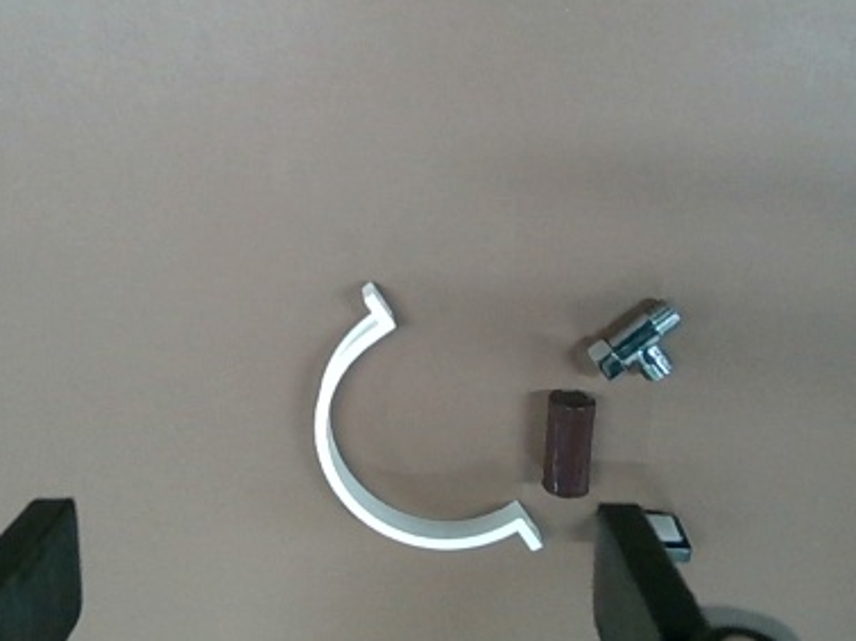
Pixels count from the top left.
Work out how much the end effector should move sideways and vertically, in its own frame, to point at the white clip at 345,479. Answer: 0.02 m to the left / 0.14 m down
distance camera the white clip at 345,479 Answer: 0.56 m
